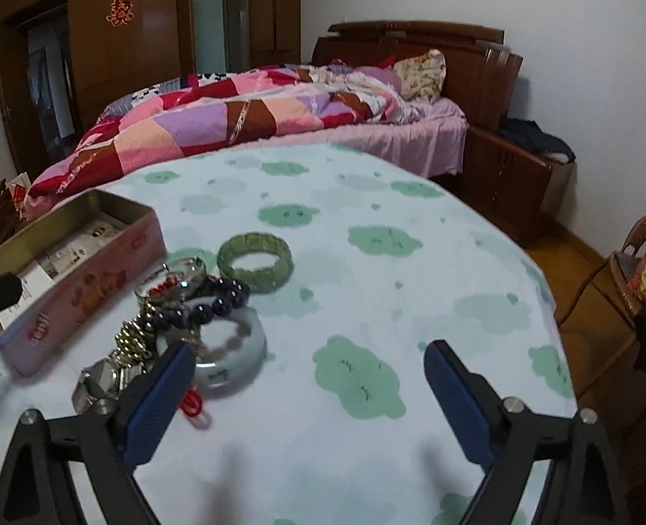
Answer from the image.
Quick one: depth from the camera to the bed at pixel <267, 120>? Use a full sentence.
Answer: The bed at pixel <267, 120> sits 97.3 cm from the camera.
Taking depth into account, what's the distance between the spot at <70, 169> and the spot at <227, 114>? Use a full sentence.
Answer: The spot at <70, 169> and the spot at <227, 114> sit about 57.7 cm from each other.
